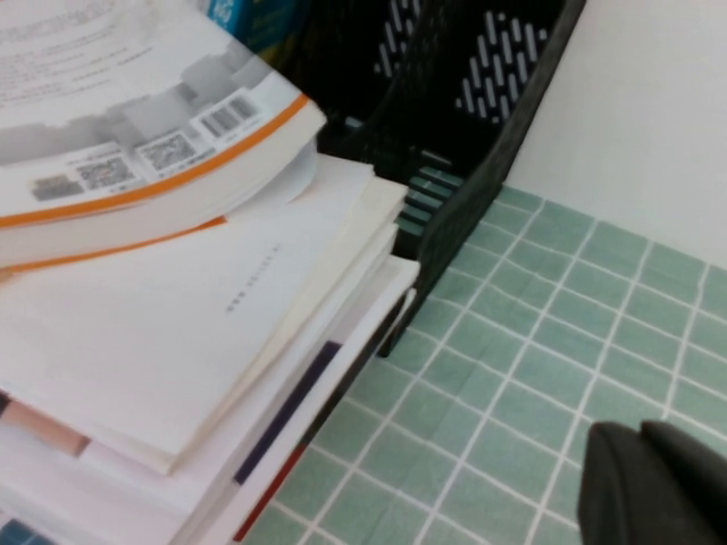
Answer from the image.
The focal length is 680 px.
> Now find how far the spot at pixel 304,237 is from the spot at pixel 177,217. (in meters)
0.059
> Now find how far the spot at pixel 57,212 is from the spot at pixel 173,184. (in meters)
0.051
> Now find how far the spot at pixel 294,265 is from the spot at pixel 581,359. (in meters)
0.229
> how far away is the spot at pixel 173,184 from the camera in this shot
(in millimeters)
314
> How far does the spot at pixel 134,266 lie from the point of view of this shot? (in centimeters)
29.4
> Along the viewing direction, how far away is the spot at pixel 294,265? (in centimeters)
31.1
